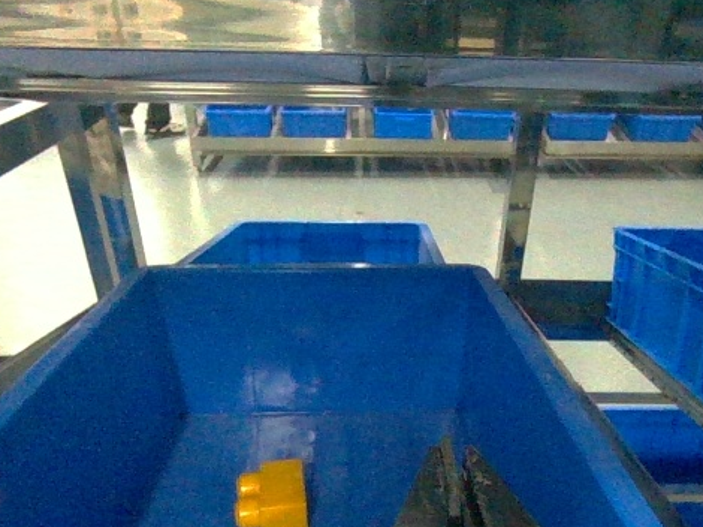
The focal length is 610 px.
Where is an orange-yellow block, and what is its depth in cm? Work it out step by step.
Pixel: (272, 502)
Endpoints: (236, 502), (305, 496)
Apparent span = √((305 − 236)² + (502 − 496)²) = 69 px
Physical span ≈ 5.5 cm
Distance from the camera = focal length × physical span / apparent span = 610 × 5.5 / 69 = 48.6 cm
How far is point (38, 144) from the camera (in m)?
0.795
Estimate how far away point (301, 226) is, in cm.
100.4
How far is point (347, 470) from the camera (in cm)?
57.2
